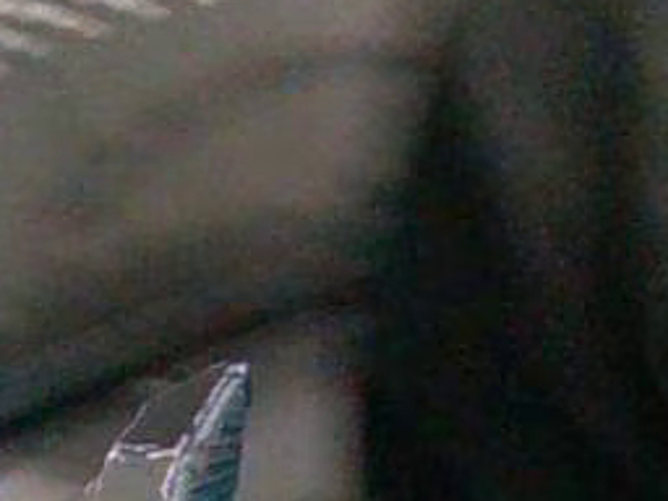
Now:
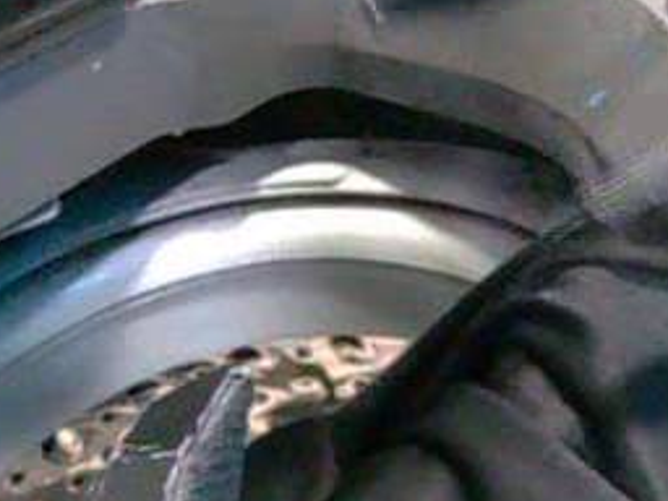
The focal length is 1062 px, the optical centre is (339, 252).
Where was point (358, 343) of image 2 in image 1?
out of view
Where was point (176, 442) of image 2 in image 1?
on the gripper
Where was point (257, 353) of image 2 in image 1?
out of view
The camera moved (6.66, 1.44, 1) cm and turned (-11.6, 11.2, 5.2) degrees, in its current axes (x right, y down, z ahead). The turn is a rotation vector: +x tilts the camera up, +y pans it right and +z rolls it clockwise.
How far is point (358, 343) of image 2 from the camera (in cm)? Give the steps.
In image 1: out of view, so can't triangulate
Estimated depth ~ 59.1 cm
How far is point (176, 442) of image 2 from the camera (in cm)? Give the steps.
In image 1: it moves with the camera, so can't triangulate
Estimated depth ~ 9.1 cm
